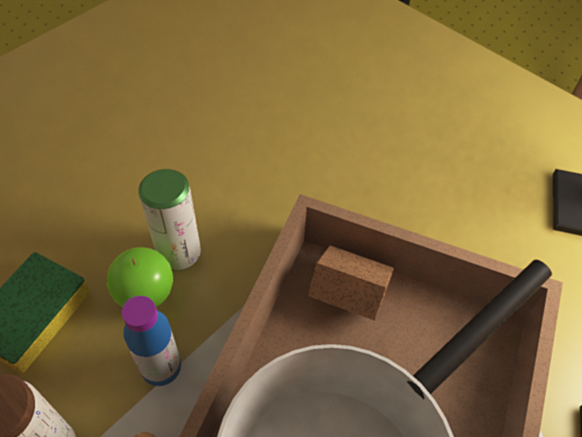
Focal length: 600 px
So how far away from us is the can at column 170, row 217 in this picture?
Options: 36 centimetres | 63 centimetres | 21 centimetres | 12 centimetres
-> 63 centimetres
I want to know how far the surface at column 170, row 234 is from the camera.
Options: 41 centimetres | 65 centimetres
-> 65 centimetres
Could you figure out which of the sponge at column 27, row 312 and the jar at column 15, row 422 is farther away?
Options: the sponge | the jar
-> the sponge
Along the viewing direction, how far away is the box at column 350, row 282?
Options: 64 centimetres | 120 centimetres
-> 64 centimetres
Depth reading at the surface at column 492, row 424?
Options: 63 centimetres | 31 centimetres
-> 63 centimetres
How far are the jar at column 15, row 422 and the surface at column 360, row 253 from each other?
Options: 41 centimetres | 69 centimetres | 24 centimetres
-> 41 centimetres
